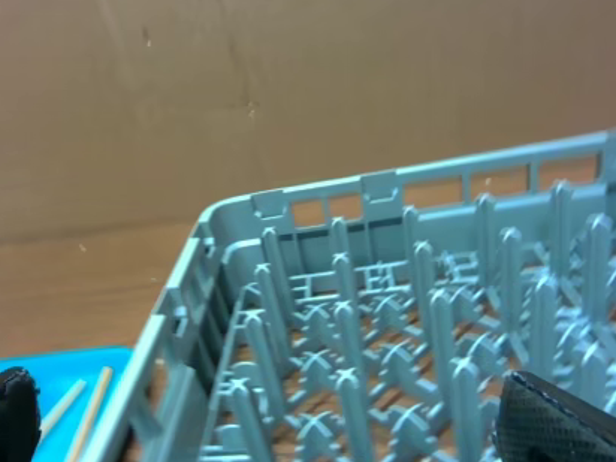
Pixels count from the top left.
Input: Need depth of pixel (36, 411) from the camera. In centimetres, please. Digits only.
Output: 9.2
Input: Could you estimate how far pixel (392, 399) is from the camera (centimetres)? Digits only.
Output: 32.1
Input: Need depth of pixel (404, 141) from the camera. In centimetres, please. Digits only.
Output: 59.4
Input: depth from camera for pixel (135, 449)
In centimetres, please. Digits only.
Output: 31.6
